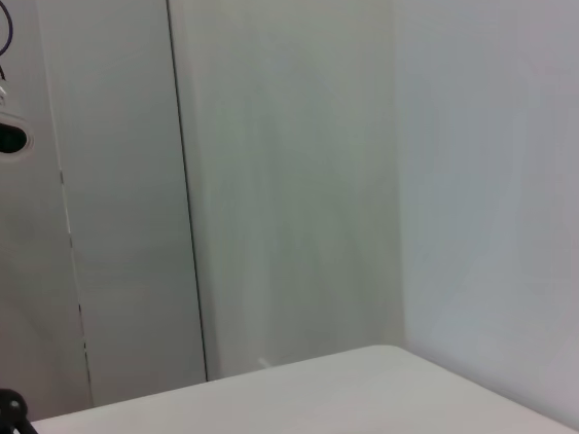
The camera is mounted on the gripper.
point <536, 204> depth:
545 mm
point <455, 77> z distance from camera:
613 mm
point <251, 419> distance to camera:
598 mm
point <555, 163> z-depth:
521 mm
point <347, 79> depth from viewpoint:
942 mm
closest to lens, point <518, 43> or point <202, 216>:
Point <518, 43>
